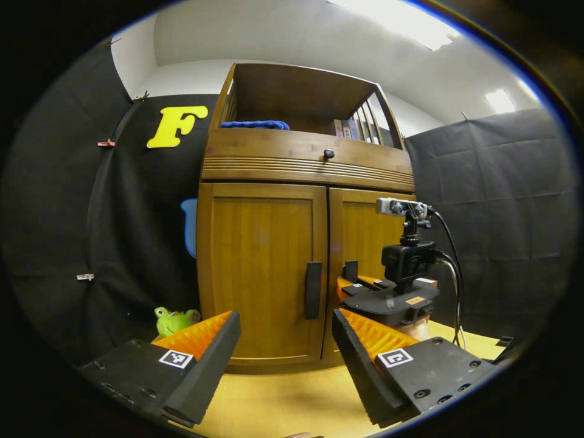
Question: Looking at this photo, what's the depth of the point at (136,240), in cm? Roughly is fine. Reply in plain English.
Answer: From where the picture was taken, the point at (136,240) is about 68 cm away.

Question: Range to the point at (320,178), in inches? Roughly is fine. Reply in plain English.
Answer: The estimated depth of the point at (320,178) from the camera is 17 in.

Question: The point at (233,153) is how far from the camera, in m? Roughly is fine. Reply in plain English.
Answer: In camera coordinates, the point at (233,153) has a depth of 0.41 m.

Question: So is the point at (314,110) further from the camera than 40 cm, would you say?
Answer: yes

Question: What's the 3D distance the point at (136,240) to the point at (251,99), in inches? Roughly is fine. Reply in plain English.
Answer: In the real scene, the point at (136,240) and the point at (251,99) are separated by 36 in, point to point.

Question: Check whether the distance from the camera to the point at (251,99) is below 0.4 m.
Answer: no

